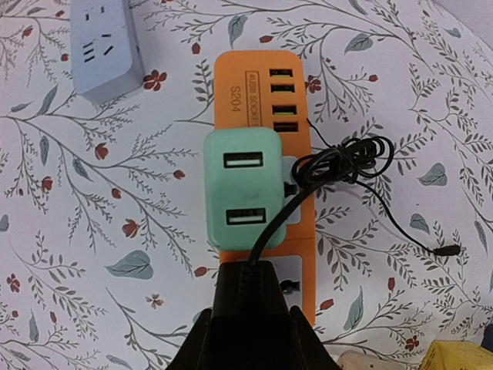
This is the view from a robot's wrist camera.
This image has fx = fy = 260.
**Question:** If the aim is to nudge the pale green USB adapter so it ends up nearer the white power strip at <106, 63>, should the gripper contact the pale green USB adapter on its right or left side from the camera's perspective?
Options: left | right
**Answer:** right

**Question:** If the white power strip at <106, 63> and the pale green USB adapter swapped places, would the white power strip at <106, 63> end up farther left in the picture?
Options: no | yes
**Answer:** no

